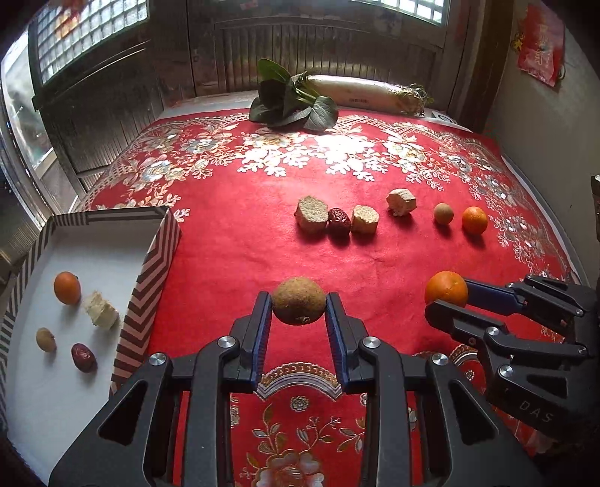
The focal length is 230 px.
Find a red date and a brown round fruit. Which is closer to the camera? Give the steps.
Red date: pixel (340, 224), depth ≈ 20.1 cm
Brown round fruit: pixel (299, 300), depth ≈ 11.0 cm
Comparison: 11.0 < 20.1
Answer: brown round fruit
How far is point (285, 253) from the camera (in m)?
0.197
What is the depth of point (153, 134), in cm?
35.8
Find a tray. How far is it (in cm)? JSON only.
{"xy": [122, 251], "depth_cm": 18.6}
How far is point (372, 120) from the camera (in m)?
0.385
